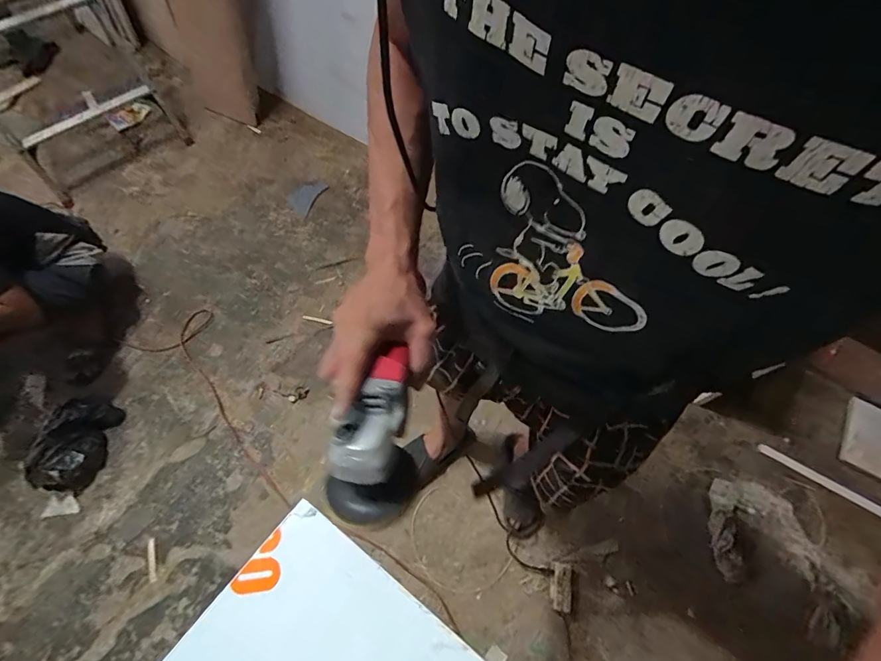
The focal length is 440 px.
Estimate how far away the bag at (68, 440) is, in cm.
126.5
